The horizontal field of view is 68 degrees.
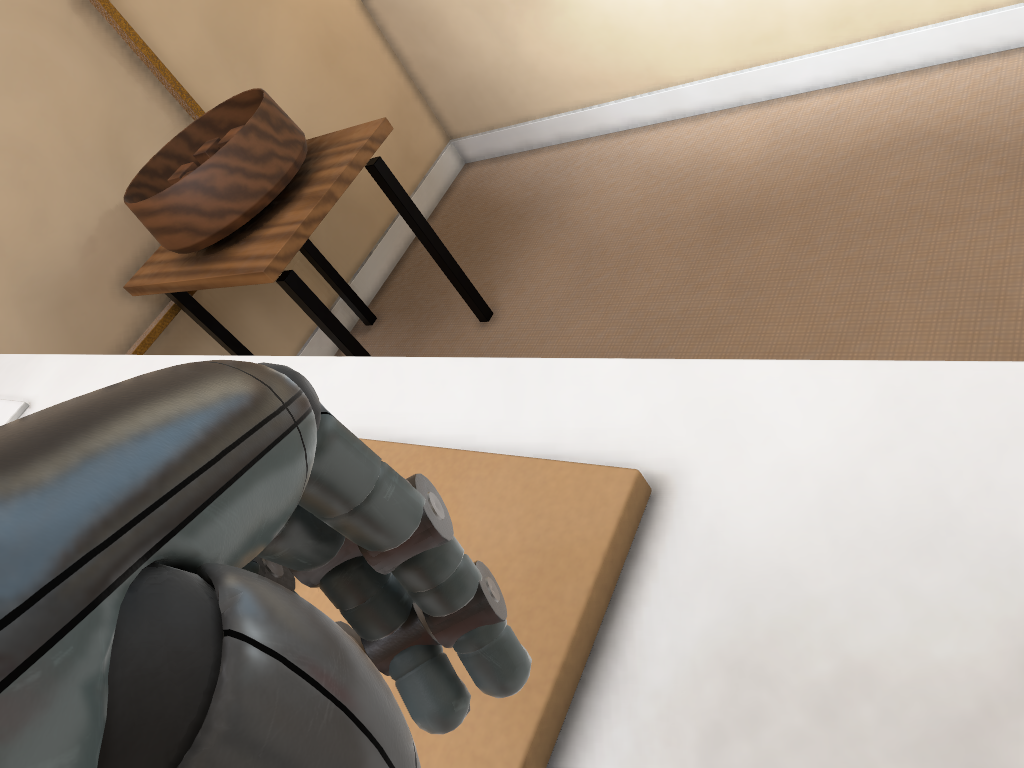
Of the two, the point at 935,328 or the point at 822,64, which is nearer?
the point at 935,328

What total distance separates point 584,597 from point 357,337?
6.353 ft

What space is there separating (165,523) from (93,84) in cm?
192.8

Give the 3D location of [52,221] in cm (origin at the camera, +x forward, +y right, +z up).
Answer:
(161.1, -97.3, 34.4)

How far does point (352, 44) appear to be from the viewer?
2212 mm

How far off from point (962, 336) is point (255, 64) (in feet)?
5.734

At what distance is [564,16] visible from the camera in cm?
199.3

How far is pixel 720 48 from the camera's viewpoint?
1.883m

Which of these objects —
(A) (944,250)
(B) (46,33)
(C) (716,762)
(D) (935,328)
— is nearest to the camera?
(C) (716,762)

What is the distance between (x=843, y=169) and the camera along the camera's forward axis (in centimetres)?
161.6

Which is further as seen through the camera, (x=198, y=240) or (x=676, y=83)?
(x=676, y=83)

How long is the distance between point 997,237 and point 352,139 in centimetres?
122.5

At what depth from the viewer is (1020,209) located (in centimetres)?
132.3

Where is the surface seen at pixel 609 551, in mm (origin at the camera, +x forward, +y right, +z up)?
(323, 41, -71)

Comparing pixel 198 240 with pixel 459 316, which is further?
pixel 459 316

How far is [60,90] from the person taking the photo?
1.616m

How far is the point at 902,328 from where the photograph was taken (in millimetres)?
1284

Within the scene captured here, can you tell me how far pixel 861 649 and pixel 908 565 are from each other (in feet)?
0.118

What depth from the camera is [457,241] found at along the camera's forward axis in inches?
88.66

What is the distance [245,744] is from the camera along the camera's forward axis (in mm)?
79

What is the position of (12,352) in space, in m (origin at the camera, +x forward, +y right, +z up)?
(1.560, -1.025, 0.065)

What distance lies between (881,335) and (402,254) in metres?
1.479

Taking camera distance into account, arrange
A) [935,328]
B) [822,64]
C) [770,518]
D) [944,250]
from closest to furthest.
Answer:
1. [770,518]
2. [935,328]
3. [944,250]
4. [822,64]
